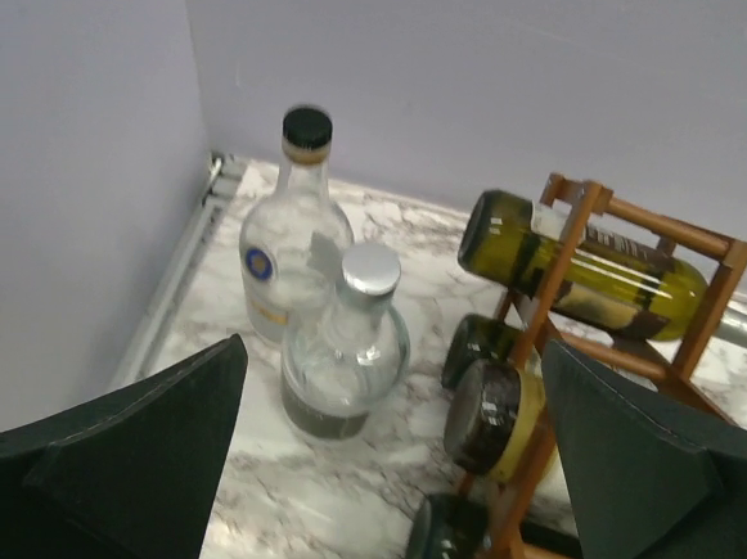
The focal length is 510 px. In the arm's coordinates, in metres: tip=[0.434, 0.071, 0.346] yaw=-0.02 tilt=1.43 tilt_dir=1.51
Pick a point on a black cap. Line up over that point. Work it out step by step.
Black cap: at (307, 127)
Spot straight below the gripper: (303, 510)
Offset right in the picture ~ -0.036 m
Offset up in the picture ~ 0.166 m
Picture right, in the arm's axes = (cos(yaw), sin(yaw)) = (cos(-0.02), sin(-0.02)) = (1.000, -0.020)
Picture up, in the arm's axes = (-sin(yaw), cos(yaw)) = (0.020, 1.000)
Move = offset right * picture right + offset up * picture up = -0.036 * (1.000, -0.020) + 0.166 * (0.020, 1.000) = (-0.033, 0.167) m
Goal = tip + move = (0.434, 0.071) + (-0.033, 0.167) = (0.401, 0.238) m
Length of the move = sqrt((-0.033)**2 + 0.167**2) = 0.170 m
Lined up before the move (within 0.02 m)? 0.170 >= 0.02, so no
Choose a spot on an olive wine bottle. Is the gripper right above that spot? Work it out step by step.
Olive wine bottle: at (586, 271)
Spot straight below the gripper: (303, 510)
Offset right in the picture ~ 0.186 m
Offset up in the picture ~ 0.153 m
Picture right, in the arm's axes = (cos(yaw), sin(yaw)) = (cos(-0.02), sin(-0.02)) = (1.000, -0.020)
Picture up, in the arm's axes = (-sin(yaw), cos(yaw)) = (0.020, 1.000)
Move = offset right * picture right + offset up * picture up = 0.186 * (1.000, -0.020) + 0.153 * (0.020, 1.000) = (0.189, 0.149) m
Goal = tip + move = (0.434, 0.071) + (0.189, 0.149) = (0.623, 0.220) m
Length of the move = sqrt(0.189**2 + 0.149**2) = 0.241 m
Lined up (within 0.02 m)? 0.241 >= 0.02, so no
